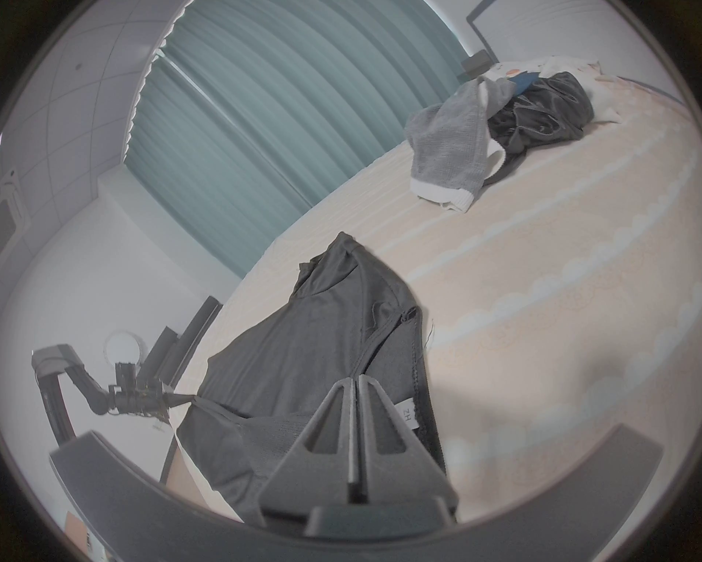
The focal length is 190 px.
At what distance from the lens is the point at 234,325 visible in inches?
22.35

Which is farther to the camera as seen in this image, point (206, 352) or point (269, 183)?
point (269, 183)

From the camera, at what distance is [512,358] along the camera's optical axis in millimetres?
86

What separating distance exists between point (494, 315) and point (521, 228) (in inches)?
3.61

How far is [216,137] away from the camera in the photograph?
1.206 meters

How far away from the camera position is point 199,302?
194.7 cm

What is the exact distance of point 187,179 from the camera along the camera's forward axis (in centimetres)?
146.1

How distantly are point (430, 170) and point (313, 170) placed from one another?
57.20 inches

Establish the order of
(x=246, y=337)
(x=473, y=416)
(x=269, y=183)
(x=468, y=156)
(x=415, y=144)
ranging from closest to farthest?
(x=473, y=416) < (x=468, y=156) < (x=415, y=144) < (x=246, y=337) < (x=269, y=183)

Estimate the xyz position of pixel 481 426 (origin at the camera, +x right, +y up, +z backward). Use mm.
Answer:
(71, -79, -74)

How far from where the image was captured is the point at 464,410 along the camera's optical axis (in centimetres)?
8.7

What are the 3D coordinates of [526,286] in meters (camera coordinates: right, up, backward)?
(0.123, -0.004, -0.104)

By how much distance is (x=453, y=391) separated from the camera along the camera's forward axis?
98 millimetres

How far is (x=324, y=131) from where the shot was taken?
1197mm

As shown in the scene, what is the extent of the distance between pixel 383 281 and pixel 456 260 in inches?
3.01

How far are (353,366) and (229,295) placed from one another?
8.606 feet

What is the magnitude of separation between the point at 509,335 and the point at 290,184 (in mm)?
1770

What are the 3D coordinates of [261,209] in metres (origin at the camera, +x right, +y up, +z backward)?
(-0.868, 0.696, -1.684)

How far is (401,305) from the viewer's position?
6.50 inches

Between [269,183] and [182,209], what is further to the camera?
[182,209]

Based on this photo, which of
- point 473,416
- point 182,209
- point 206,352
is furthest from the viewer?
point 182,209

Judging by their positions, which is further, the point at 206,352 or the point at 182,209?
the point at 182,209

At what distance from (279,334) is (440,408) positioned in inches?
10.55
